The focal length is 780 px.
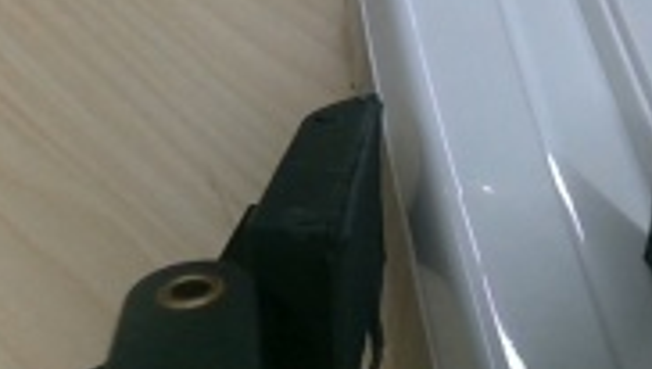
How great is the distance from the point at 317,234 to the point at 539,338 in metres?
0.038

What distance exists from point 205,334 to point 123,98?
20.0cm

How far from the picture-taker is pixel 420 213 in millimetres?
112

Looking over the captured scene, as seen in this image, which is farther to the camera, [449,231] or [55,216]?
[55,216]

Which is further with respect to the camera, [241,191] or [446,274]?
[241,191]

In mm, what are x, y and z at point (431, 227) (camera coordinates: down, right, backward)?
(6, 15, -110)

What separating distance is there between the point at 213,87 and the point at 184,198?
4.0 centimetres

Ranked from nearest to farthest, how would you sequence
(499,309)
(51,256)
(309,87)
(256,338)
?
1. (256,338)
2. (499,309)
3. (51,256)
4. (309,87)

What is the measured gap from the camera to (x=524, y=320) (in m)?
0.097

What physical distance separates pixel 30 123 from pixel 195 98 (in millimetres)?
48

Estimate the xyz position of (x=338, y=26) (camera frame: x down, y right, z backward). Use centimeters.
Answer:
(-5.6, 0.5, -27.8)

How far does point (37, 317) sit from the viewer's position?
223 mm

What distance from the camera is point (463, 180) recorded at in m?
0.109

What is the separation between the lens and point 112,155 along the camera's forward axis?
0.245m

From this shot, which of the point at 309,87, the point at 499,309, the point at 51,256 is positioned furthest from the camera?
the point at 309,87

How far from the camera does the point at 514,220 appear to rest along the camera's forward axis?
0.354ft

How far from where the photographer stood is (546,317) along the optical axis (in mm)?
98

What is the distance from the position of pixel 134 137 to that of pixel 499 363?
17.7 centimetres

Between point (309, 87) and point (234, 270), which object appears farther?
point (309, 87)

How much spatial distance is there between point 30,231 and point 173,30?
3.12 inches

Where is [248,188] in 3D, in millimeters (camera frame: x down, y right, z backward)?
(1, -22, -245)

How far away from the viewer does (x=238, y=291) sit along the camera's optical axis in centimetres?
7.1

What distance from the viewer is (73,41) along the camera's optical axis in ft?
0.863
